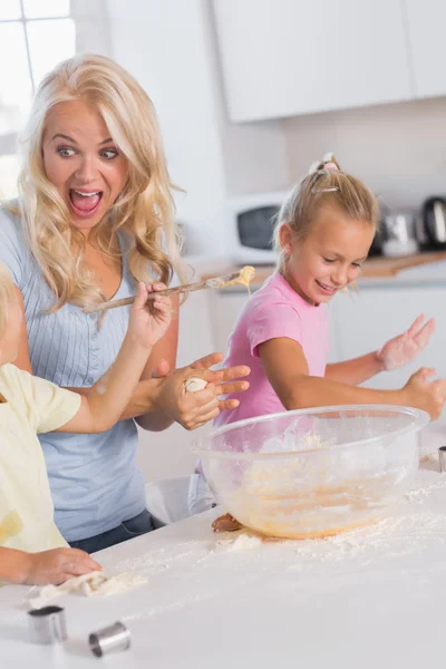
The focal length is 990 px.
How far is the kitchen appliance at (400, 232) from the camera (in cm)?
370.1
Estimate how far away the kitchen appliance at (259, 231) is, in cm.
393.4
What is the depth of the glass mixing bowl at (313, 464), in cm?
128.7
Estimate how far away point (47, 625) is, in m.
1.071
